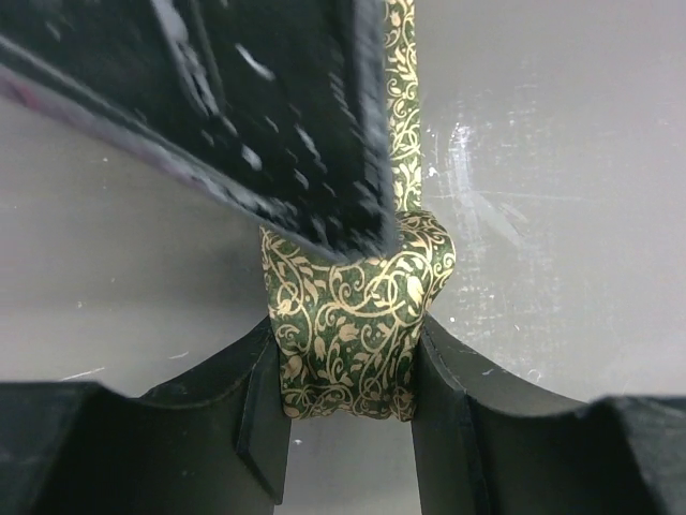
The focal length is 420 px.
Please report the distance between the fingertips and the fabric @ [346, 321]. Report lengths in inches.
1.7 in
